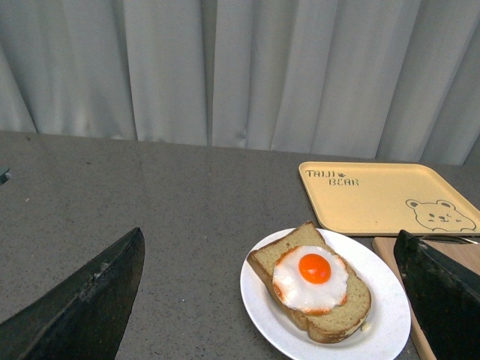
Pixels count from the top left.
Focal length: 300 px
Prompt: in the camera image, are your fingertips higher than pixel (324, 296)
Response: Yes.

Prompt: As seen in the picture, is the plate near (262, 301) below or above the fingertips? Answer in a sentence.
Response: In the picture, the plate near (262, 301) is below the fingertips.

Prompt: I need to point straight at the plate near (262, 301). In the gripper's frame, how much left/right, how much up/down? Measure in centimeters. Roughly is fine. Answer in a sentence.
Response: The sideways and vertical offset from the gripper's axis to the plate near (262, 301) is 2 cm right and 23 cm down.

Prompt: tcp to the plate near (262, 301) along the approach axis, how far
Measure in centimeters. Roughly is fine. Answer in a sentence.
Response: The remaining forward travel before the fingers are even with the plate near (262, 301) is 16 cm.

